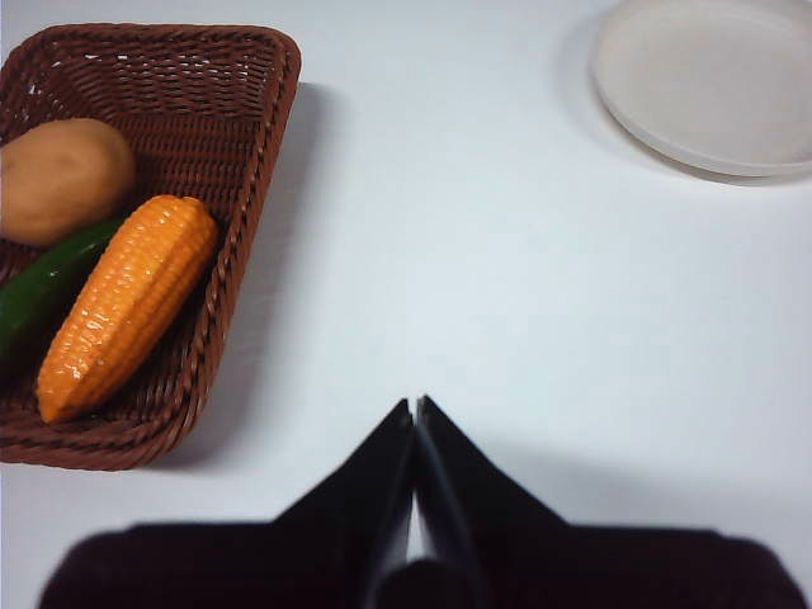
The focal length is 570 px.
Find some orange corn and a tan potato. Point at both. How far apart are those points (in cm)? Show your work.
Orange corn: pixel (145, 275), depth ≈ 29.0 cm
Tan potato: pixel (69, 170), depth ≈ 31.8 cm
Offset in the image plane ≈ 8.1 cm
Depth offset = 31.8 - 29.0 = 2.8 cm
Total distance = √(offset in the image plane² + depth offset²) = √(8.1² + 2.8²) = 8.6 cm
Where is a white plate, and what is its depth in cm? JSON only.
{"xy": [706, 79], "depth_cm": 42.9}
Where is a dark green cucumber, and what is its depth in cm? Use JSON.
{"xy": [41, 292], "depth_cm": 30.1}
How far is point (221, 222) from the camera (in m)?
0.369
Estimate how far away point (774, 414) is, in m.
0.306
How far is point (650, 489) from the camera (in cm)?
29.0
